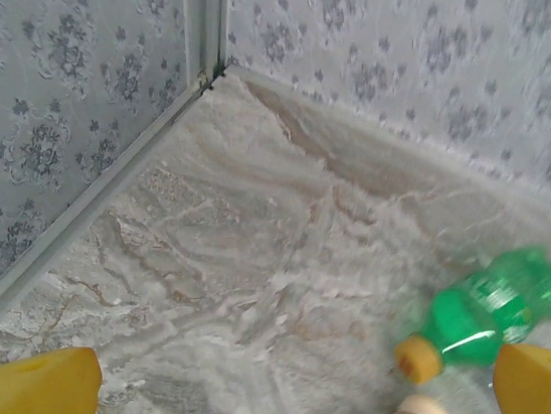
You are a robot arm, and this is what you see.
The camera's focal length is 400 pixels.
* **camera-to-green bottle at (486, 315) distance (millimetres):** 266
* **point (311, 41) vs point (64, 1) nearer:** point (64, 1)
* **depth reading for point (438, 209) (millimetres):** 395
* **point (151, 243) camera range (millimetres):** 330
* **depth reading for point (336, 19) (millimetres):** 412
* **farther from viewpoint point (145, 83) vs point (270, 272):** point (145, 83)
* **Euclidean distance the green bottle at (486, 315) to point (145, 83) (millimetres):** 389
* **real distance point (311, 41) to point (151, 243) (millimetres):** 280
